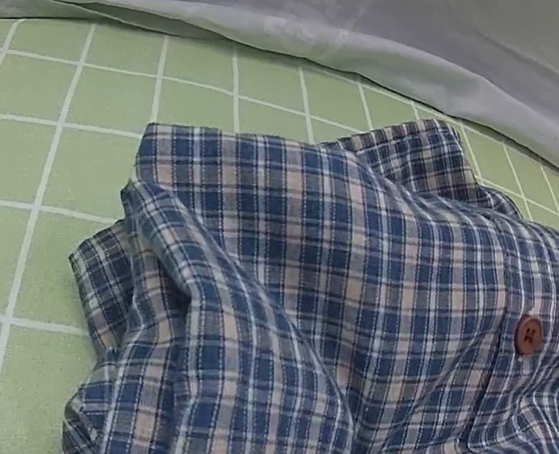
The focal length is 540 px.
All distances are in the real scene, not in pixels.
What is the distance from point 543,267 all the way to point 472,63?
0.191 meters

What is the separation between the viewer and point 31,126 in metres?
0.207

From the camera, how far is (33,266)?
171mm

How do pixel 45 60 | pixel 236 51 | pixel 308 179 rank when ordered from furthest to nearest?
pixel 236 51 > pixel 45 60 > pixel 308 179

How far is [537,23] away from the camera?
30.9 cm

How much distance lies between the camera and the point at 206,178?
150mm

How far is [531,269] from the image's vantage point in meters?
0.182

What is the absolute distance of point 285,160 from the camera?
15.2cm

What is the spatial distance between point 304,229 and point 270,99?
0.138 metres

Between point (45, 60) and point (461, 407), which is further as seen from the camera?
point (45, 60)

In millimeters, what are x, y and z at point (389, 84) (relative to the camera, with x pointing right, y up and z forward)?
(70, 89, 327)

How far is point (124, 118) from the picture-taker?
0.228 meters

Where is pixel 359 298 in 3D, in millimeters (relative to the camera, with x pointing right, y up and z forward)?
(23, -20, 155)

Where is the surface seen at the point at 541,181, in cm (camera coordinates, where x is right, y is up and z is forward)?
(18.6, 4.1, 35.3)

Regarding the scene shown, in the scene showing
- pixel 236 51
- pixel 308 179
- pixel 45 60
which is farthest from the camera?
pixel 236 51

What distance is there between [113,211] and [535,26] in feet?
0.950

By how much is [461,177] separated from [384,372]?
0.091 meters

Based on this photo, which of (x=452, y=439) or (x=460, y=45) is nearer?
(x=452, y=439)

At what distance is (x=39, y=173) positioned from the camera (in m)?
0.195

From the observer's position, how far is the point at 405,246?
0.527 feet

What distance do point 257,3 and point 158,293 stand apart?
8.48 inches

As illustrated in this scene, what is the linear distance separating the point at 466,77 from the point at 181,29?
0.179m

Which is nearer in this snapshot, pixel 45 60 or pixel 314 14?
pixel 45 60
